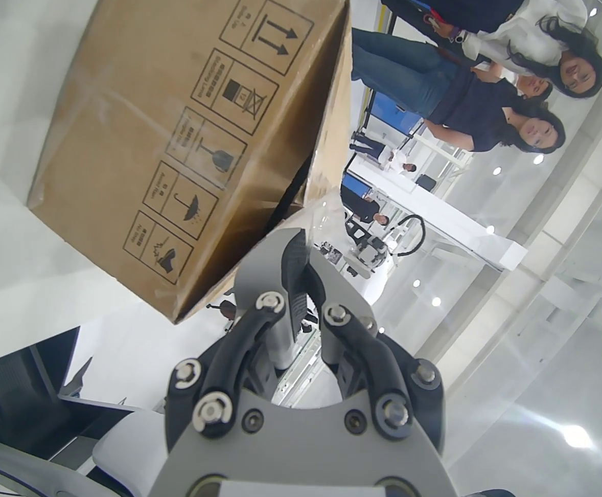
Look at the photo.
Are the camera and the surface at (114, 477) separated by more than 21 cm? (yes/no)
yes
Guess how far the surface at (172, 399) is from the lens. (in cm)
approximately 6.6 cm
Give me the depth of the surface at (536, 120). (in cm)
approximately 116.1 cm
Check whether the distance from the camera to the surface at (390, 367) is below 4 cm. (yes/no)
no
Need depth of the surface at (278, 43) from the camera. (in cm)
approximately 13.6 cm
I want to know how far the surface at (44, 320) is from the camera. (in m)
approximately 0.269 m
